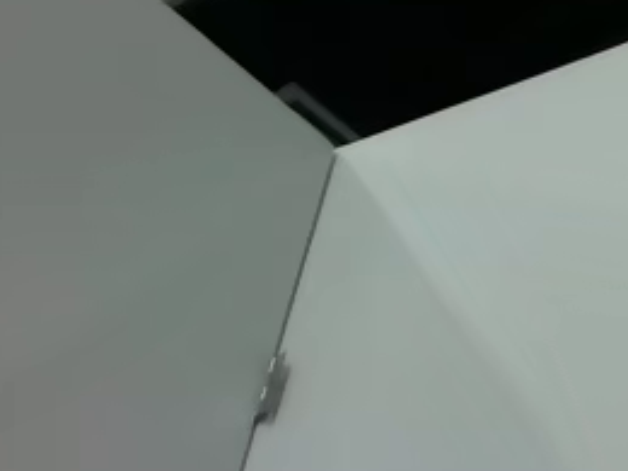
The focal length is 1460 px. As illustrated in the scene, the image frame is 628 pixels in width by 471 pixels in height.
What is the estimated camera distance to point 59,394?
2.619ft

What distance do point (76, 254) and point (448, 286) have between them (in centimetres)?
21.6

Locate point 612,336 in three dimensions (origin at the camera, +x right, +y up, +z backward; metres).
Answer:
(0.155, -0.053, -0.751)

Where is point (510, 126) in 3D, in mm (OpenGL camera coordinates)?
(124, 69, -919)

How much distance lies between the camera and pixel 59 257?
2.709ft

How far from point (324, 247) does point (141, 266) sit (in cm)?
14.7

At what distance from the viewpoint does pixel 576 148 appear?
2.846ft

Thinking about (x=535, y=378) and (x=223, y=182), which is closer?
(x=535, y=378)

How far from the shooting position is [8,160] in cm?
82.2

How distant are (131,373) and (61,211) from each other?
0.100 m

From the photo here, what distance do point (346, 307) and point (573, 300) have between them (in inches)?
6.83

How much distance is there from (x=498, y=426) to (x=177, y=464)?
0.194 m

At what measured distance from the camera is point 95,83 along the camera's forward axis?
88.1 centimetres

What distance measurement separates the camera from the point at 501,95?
3.098ft

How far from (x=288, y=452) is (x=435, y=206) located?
183mm

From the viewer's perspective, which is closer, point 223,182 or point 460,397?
point 460,397

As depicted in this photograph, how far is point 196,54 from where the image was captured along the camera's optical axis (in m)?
0.947

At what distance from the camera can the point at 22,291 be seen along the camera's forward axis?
804 millimetres

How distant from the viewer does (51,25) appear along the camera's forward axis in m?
0.871

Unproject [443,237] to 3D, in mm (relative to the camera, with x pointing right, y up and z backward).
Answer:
(79, -1, -893)
